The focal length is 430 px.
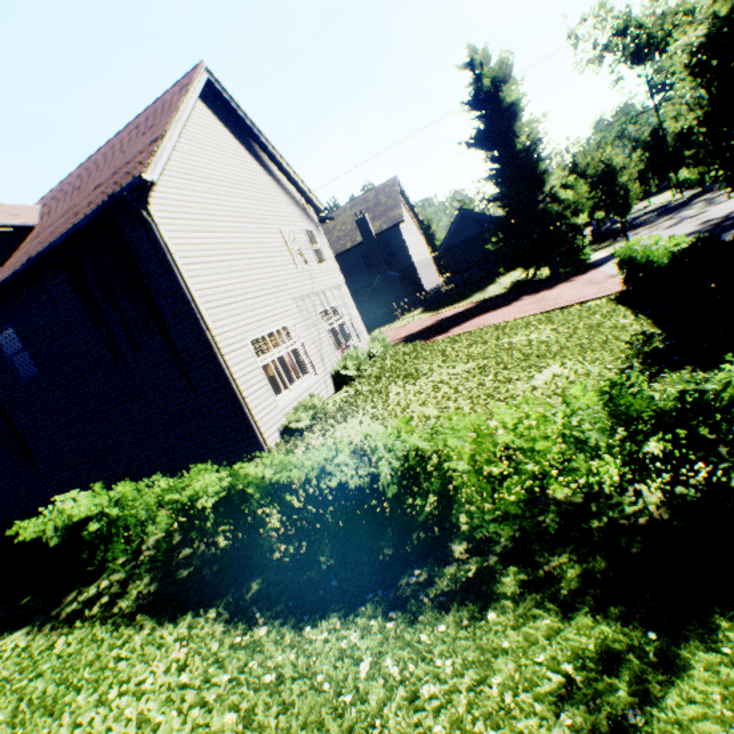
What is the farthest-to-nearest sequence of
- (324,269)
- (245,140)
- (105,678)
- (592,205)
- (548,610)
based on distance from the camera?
(592,205)
(324,269)
(245,140)
(105,678)
(548,610)

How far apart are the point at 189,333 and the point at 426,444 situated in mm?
7331

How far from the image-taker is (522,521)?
482 cm

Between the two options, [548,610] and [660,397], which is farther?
[660,397]

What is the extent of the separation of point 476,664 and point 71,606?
7.03 m

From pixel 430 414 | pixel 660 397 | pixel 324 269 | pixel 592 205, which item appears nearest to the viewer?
pixel 660 397

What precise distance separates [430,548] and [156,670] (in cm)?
355

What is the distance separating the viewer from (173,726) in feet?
13.3

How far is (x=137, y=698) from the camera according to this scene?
4493mm

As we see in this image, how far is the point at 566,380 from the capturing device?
9636 mm

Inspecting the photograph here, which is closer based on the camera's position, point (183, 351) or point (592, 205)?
point (183, 351)

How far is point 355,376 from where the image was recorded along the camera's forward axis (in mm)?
15061

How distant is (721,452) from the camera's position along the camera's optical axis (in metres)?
5.66

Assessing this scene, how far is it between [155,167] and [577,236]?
91.4 ft

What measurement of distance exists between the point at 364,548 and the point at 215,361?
6571 millimetres

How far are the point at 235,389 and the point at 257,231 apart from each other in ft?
20.2

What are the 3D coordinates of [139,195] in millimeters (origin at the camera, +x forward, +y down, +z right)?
(9599, -3911, -5195)

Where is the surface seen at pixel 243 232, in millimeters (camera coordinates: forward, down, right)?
(13033, -4126, -3816)

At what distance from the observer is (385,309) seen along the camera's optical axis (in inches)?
1363

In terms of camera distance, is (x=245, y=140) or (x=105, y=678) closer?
(x=105, y=678)

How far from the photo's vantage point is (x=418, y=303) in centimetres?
3675

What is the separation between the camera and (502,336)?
624 inches

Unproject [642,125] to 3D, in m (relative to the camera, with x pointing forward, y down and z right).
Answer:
(70.93, -38.67, 44.14)
